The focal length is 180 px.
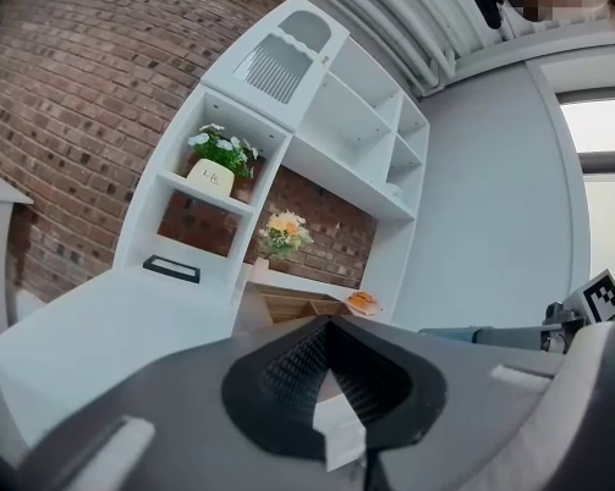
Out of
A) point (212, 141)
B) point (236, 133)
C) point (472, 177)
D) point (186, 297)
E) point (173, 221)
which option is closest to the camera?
point (186, 297)

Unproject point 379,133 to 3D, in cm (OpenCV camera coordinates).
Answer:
(33.3, -52.6, 73.2)

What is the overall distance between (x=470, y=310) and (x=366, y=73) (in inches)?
53.45

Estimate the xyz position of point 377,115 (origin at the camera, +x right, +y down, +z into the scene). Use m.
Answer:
(0.288, -0.552, 0.634)

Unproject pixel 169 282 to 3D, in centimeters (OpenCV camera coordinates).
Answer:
(-34.0, 9.7, 40.6)

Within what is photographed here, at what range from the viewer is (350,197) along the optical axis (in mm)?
839

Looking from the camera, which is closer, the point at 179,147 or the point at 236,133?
the point at 179,147

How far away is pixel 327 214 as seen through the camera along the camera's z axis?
0.946 metres

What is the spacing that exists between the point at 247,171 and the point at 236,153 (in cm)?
6.9

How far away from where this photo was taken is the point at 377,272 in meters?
0.931

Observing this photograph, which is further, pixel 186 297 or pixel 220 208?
pixel 220 208

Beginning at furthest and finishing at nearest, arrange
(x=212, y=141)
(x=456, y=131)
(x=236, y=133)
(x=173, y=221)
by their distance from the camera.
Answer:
(x=456, y=131), (x=173, y=221), (x=236, y=133), (x=212, y=141)

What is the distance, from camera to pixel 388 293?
836 millimetres

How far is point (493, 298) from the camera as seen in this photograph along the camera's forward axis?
25.66 inches

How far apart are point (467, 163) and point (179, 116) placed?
1505 millimetres

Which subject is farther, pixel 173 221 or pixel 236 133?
pixel 173 221

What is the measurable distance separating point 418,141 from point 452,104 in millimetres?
820

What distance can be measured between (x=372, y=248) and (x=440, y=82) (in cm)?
153.4

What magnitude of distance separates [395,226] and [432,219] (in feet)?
1.282

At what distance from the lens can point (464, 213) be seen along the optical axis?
87.4 centimetres

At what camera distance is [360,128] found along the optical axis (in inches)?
29.49

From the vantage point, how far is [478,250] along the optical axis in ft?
2.514

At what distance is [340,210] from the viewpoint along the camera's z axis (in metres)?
0.984
